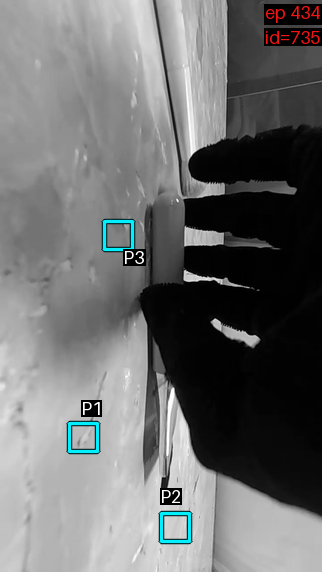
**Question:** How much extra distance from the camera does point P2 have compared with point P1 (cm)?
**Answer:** 10.9 cm.

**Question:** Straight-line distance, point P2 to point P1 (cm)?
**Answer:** 17.7 cm.

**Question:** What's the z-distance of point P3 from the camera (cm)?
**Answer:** 8.8 cm.

